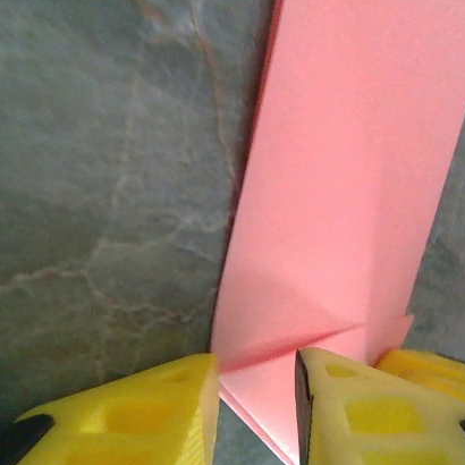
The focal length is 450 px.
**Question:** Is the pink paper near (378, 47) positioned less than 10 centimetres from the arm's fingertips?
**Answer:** yes

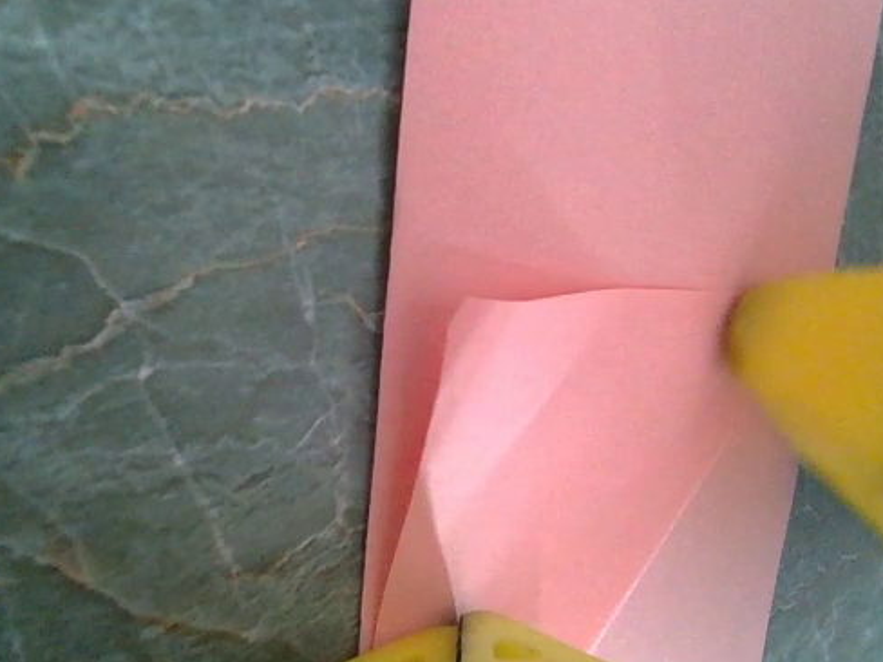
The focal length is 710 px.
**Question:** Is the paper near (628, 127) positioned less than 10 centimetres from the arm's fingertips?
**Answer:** yes

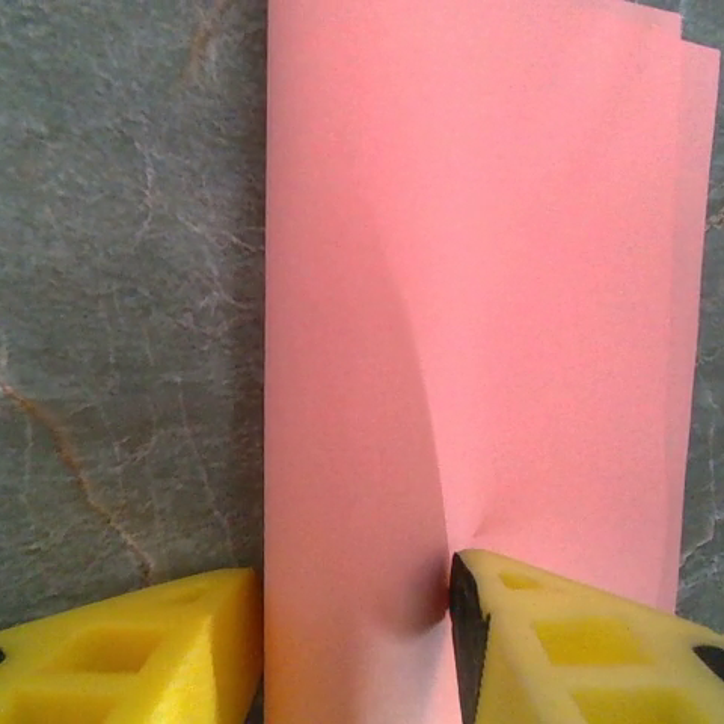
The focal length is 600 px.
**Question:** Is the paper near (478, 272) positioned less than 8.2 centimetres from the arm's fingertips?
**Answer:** yes

